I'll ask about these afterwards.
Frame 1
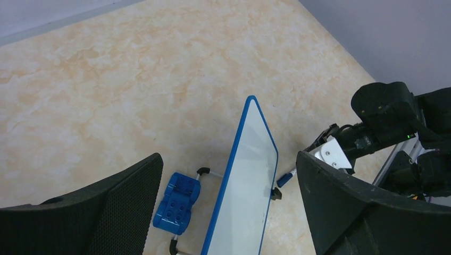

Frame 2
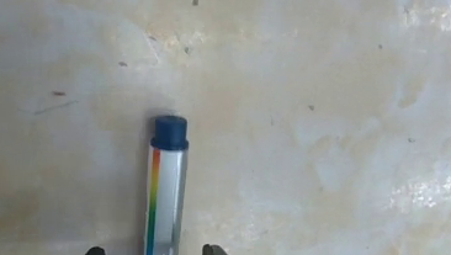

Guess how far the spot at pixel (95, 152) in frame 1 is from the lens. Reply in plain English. Its depth is about 15.7 inches.
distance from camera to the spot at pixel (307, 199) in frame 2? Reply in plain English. Approximately 6.9 inches.
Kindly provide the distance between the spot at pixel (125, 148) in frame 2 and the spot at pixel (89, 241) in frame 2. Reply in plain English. Roughly 1.2 inches in a straight line.
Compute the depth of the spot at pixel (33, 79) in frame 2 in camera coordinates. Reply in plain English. It's 5.3 inches away.
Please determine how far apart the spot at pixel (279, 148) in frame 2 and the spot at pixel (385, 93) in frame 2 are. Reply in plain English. Roughly 1.5 inches.
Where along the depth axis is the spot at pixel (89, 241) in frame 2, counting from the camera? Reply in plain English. Somewhere near 6.0 inches.
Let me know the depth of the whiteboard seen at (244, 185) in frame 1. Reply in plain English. 12.2 inches or so.
